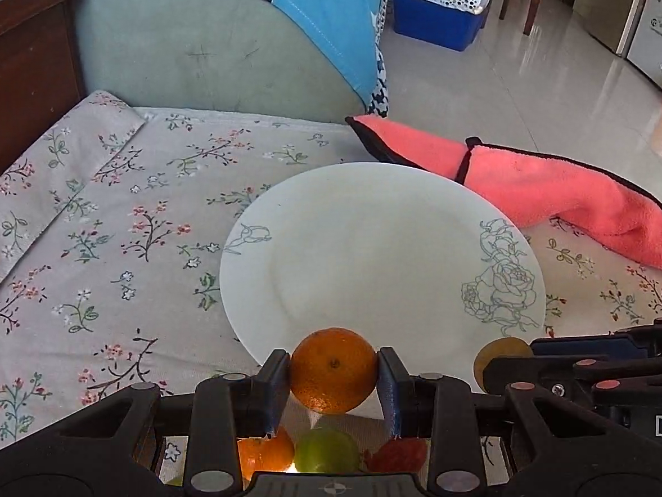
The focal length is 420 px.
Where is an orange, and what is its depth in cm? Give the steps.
Pixel: (334, 365)
Edges: (333, 328), (333, 413)
Size in pixels = 413 - 328 = 85 px
Real size ~ 3.0 cm
Distance from the camera = focal length * real size / size in pixels = 420 * 3.0 / 85 = 14.8 cm
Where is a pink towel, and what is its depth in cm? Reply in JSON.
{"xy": [534, 187], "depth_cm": 30.4}
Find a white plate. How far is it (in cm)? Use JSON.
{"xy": [396, 256], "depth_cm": 27.7}
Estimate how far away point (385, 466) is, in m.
0.172
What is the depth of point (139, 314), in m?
0.232
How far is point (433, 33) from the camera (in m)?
1.564
